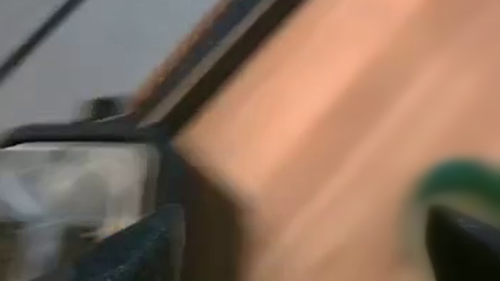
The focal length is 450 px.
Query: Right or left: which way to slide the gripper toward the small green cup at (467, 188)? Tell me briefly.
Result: Right.
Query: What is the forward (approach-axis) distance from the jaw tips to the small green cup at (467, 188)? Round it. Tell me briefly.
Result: 0.19 metres or so.
